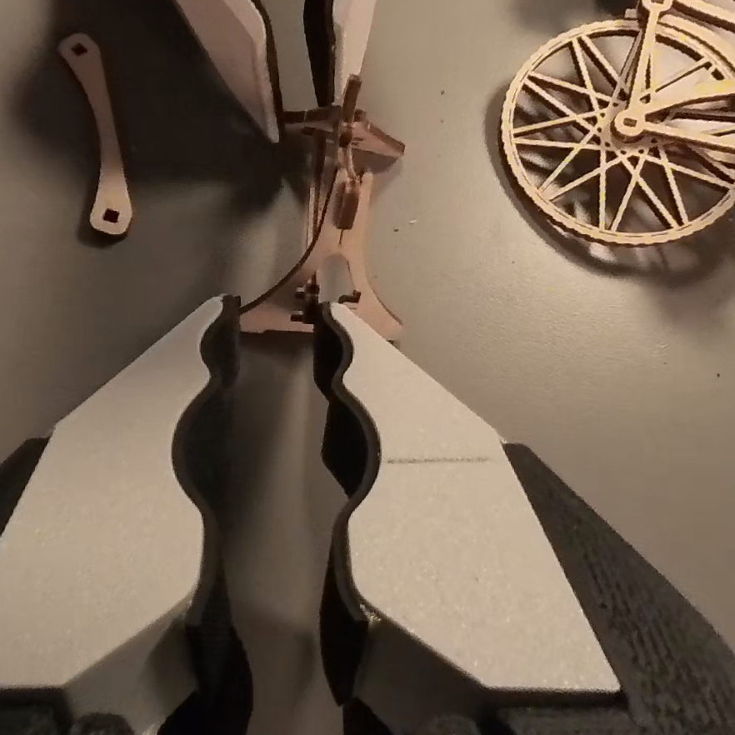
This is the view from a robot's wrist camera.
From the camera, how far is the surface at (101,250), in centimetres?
From where the picture was taken, the surface at (101,250) is about 14.9 centimetres away.
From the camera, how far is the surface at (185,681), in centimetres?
From where the picture was taken, the surface at (185,681) is about 7.1 centimetres away.
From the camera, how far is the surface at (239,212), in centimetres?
From where the picture was taken, the surface at (239,212) is about 16.3 centimetres away.
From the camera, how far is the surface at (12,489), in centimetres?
From where the picture was taken, the surface at (12,489) is about 8.2 centimetres away.
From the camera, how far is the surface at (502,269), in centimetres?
From where the picture was taken, the surface at (502,269) is about 18.1 centimetres away.
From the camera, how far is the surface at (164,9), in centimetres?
From where the picture was taken, the surface at (164,9) is about 17.4 centimetres away.
